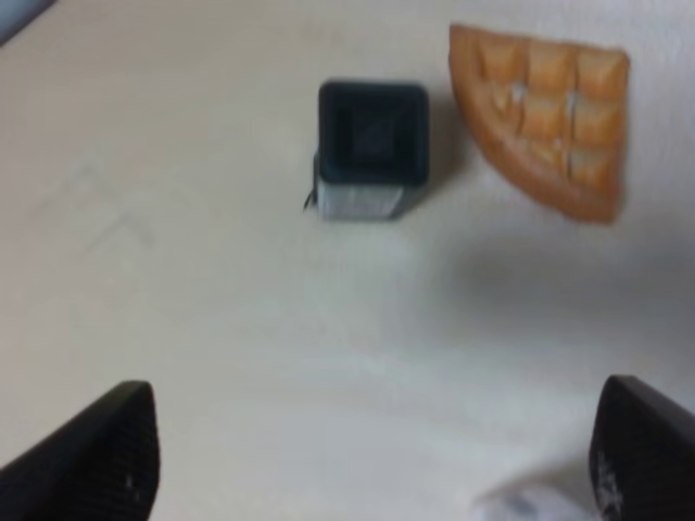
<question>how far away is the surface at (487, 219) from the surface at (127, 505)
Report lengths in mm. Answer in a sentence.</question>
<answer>As the crow flies, the surface at (127, 505) to the surface at (487, 219) is 257 mm.</answer>
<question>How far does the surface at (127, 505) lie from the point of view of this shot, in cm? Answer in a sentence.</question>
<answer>The camera is separated from the surface at (127, 505) by 9.7 cm.</answer>
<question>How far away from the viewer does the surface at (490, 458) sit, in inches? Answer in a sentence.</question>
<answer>From the viewpoint of this photo, the surface at (490, 458) is 12.4 in away.</answer>
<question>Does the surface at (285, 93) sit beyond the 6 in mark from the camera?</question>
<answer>Yes.</answer>
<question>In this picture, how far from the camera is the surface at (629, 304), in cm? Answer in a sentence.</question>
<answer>The distance between the lens and the surface at (629, 304) is 32.7 cm.</answer>
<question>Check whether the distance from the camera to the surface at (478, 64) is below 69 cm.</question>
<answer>Yes.</answer>
